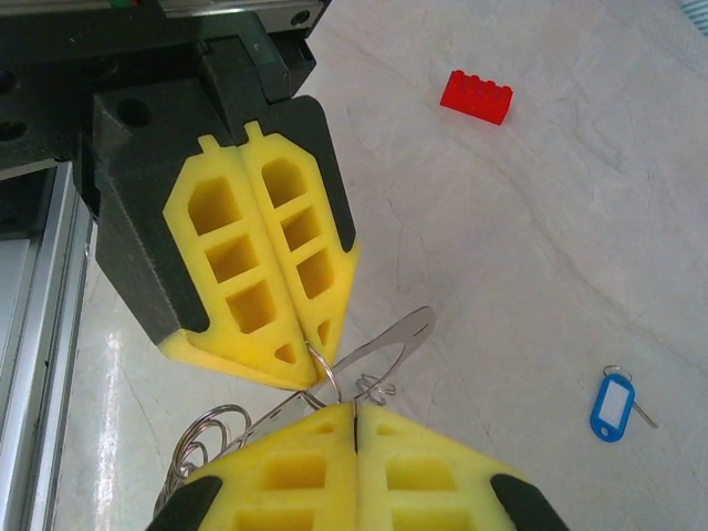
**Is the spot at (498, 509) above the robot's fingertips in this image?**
no

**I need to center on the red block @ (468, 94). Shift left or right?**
right

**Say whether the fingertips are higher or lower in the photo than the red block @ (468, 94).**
lower

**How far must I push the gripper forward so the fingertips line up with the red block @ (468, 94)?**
37.9 cm

